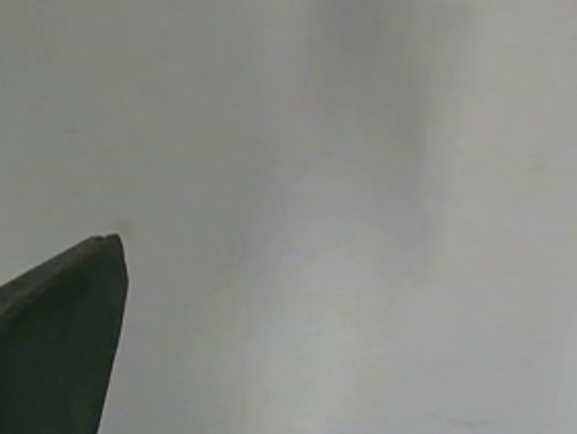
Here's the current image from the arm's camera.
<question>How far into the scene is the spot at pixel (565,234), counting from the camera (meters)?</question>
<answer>I'd say 0.243 meters.</answer>
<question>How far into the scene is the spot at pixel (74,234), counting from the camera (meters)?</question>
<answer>I'd say 0.240 meters.</answer>
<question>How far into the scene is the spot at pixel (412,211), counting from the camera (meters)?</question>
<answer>I'd say 0.241 meters.</answer>
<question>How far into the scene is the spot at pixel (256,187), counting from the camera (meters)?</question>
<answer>I'd say 0.238 meters.</answer>
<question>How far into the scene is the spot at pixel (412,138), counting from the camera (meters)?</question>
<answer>I'd say 0.236 meters.</answer>
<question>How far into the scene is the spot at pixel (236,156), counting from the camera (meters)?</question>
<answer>I'd say 0.236 meters.</answer>
